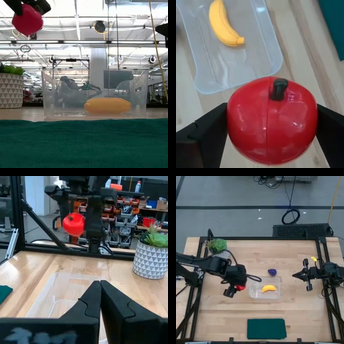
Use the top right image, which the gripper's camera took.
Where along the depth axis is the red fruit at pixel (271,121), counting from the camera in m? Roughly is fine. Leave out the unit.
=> 0.08
